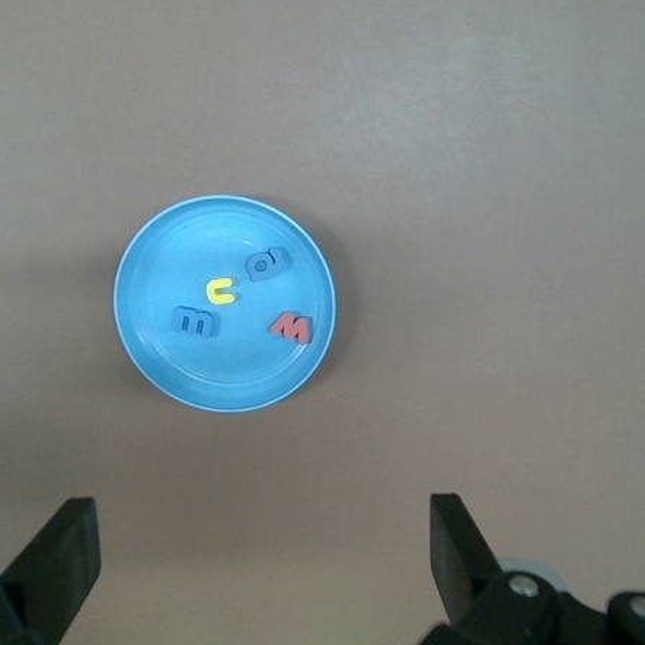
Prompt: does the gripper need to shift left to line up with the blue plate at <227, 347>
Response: Yes

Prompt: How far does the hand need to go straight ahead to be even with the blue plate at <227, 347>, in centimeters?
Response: Approx. 36.2 centimeters.

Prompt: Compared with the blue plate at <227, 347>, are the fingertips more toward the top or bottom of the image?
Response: Bottom.

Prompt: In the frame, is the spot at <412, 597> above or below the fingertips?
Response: Below.

